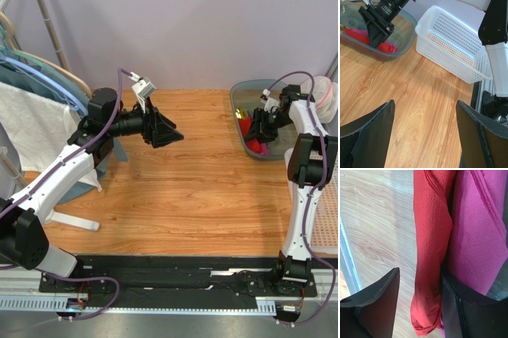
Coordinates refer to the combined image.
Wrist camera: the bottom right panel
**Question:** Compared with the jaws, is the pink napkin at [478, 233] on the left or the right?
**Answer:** right

